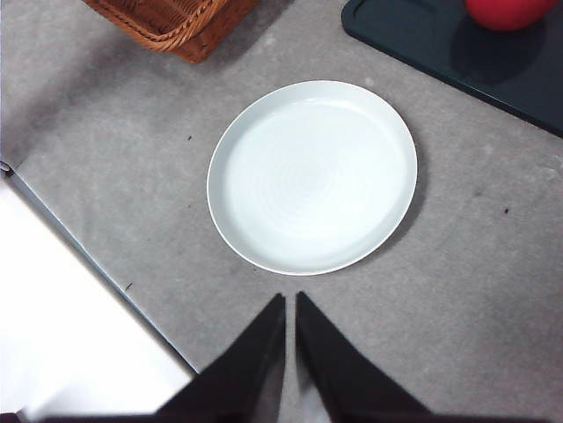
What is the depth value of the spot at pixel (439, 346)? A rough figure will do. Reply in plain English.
The camera depth at the spot at pixel (439, 346) is 290 millimetres.

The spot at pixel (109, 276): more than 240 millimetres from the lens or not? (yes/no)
yes

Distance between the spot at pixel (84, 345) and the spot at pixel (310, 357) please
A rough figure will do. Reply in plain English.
The direct distance between the spot at pixel (84, 345) and the spot at pixel (310, 357) works out to 344 millimetres.

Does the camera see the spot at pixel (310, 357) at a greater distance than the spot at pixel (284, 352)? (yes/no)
no

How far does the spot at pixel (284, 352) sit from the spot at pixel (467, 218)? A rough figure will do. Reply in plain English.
distance from the spot at pixel (467, 218) to the spot at pixel (284, 352) is roughly 249 millimetres

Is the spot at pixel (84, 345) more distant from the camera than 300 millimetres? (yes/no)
yes

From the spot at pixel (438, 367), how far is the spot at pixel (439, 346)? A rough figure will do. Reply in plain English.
A string stretched from the spot at pixel (438, 367) to the spot at pixel (439, 346) would measure 14 millimetres.

